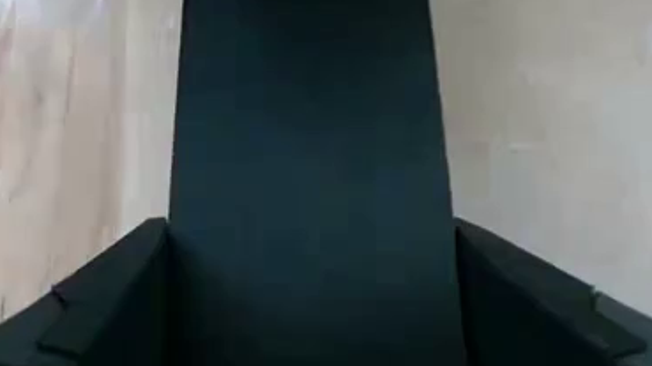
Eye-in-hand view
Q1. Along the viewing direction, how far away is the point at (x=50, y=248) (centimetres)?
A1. 17cm

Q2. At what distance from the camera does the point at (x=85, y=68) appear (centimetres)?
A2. 19cm

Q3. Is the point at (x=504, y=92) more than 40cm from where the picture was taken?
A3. nope

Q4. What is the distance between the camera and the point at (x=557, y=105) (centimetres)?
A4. 16cm

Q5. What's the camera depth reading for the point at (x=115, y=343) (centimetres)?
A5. 6cm

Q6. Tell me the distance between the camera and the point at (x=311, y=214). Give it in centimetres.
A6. 9cm

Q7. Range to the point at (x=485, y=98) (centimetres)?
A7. 16cm

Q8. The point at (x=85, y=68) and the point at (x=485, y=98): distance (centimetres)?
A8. 13cm

